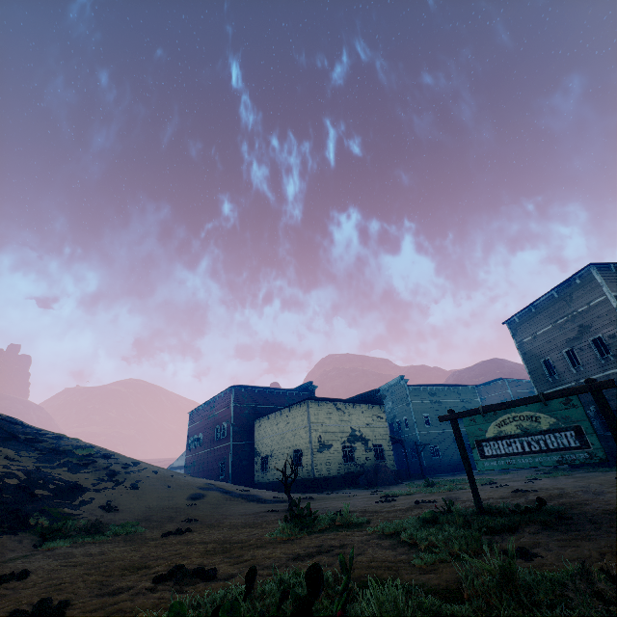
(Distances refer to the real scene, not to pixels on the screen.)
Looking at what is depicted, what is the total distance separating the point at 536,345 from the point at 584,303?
4814 millimetres

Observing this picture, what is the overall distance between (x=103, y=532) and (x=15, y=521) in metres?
2.93

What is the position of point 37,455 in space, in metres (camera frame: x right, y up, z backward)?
(-14.10, -7.64, -16.03)

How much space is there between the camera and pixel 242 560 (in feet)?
16.8

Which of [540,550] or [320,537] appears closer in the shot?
[540,550]

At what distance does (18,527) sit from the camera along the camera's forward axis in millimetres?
9648

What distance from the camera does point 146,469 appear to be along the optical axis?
61.0 feet

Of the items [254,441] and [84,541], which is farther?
[254,441]

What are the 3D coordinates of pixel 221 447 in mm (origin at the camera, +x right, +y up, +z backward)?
(-9890, -15791, -34969)

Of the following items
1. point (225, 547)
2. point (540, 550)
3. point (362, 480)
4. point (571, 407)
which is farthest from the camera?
point (362, 480)

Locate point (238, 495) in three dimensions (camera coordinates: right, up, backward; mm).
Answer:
(-3745, -9996, -16531)

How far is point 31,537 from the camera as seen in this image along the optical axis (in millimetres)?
9234

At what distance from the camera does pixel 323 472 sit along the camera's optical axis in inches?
993

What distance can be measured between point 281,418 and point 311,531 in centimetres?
2378

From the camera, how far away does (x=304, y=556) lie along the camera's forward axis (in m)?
5.03

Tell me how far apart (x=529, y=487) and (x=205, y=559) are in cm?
1188

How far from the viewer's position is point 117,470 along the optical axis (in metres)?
17.2

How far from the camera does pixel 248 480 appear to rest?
32531 mm

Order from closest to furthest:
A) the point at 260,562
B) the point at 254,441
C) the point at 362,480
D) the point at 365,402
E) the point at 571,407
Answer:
the point at 260,562, the point at 571,407, the point at 362,480, the point at 365,402, the point at 254,441

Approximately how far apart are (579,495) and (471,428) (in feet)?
15.4

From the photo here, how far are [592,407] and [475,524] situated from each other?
21284 millimetres

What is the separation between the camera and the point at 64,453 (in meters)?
17.3

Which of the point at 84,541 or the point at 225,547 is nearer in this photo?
the point at 225,547
